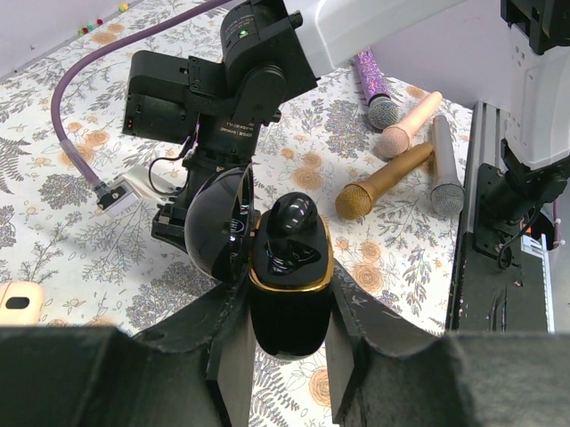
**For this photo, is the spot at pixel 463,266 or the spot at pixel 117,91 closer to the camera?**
the spot at pixel 463,266

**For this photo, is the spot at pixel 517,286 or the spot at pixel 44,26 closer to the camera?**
the spot at pixel 517,286

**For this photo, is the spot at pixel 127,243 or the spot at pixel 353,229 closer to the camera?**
the spot at pixel 127,243

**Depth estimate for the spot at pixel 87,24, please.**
0.714 m

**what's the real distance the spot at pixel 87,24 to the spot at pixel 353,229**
0.619 m

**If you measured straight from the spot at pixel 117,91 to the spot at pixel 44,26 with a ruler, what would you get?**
0.176 m

